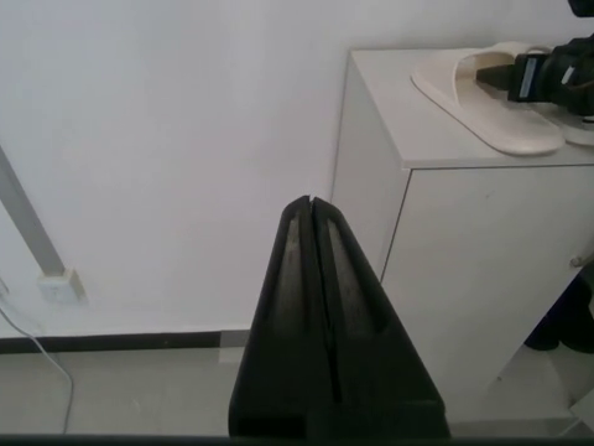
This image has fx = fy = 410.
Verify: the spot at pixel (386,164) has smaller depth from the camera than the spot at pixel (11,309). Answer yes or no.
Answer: yes
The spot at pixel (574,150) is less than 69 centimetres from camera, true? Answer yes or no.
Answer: yes
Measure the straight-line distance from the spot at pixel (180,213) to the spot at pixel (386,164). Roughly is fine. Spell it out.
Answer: forty centimetres
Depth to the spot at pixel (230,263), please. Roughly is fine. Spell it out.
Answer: seventy-three centimetres
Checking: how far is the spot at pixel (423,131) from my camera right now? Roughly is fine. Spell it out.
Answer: thirty-three centimetres
